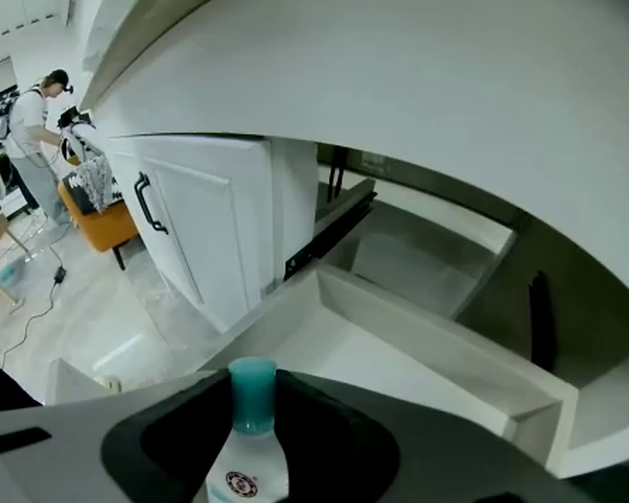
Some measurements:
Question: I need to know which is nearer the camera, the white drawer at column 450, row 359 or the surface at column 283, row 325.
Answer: white drawer at column 450, row 359

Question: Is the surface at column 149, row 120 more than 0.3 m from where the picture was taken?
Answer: No.

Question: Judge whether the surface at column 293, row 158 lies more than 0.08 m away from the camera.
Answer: Yes.

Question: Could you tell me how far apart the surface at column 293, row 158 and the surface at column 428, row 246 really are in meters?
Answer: 0.454

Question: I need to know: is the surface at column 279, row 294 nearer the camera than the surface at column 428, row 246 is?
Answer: Yes.

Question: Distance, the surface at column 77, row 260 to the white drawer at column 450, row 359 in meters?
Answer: 1.828

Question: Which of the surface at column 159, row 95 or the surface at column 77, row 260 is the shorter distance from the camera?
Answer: surface at column 159, row 95

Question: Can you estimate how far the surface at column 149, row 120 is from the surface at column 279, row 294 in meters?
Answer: 0.239

